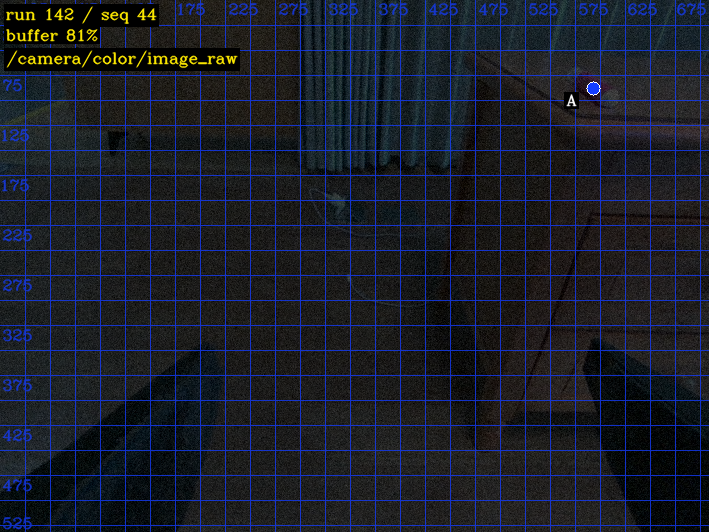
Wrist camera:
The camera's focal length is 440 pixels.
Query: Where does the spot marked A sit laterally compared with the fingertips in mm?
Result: 220 to the right
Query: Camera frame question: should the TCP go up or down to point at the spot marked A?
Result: up
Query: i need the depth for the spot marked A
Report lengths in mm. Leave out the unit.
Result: 418
